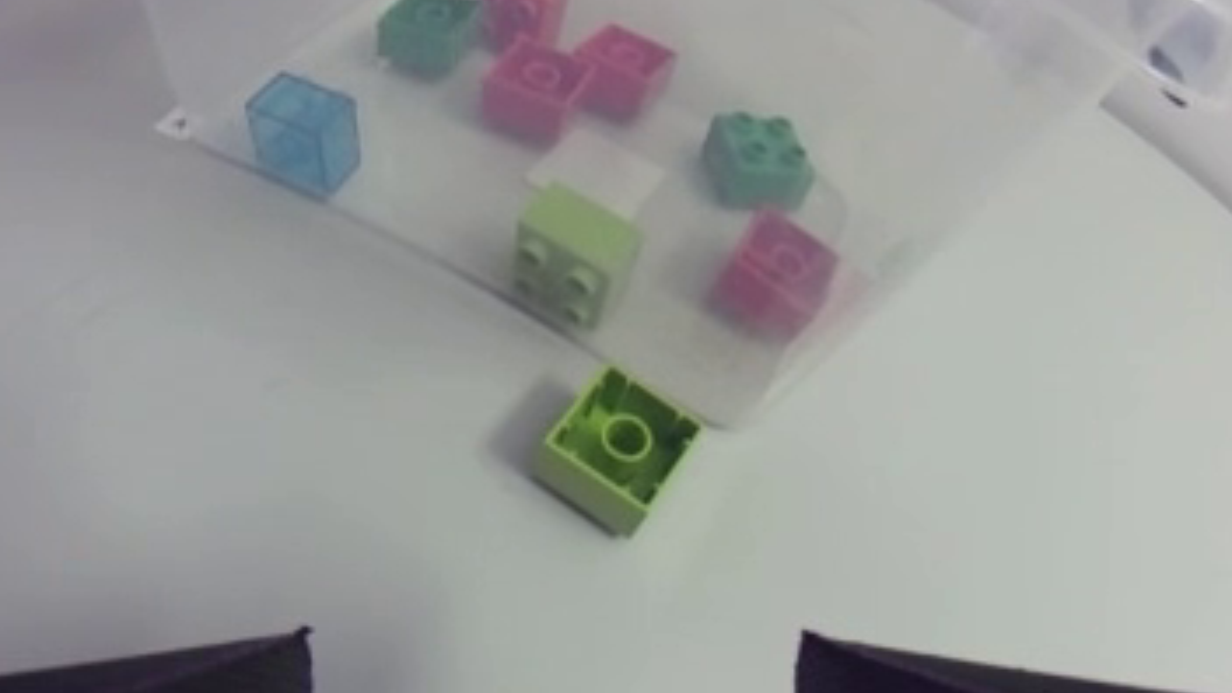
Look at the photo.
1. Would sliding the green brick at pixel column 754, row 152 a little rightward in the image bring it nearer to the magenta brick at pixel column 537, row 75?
No.
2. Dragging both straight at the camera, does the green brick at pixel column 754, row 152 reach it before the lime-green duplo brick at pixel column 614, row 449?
Yes.
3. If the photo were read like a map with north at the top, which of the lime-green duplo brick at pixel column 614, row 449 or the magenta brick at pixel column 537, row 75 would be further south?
The lime-green duplo brick.
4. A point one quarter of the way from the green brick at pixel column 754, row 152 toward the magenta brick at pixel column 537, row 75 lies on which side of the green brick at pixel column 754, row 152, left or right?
Left.
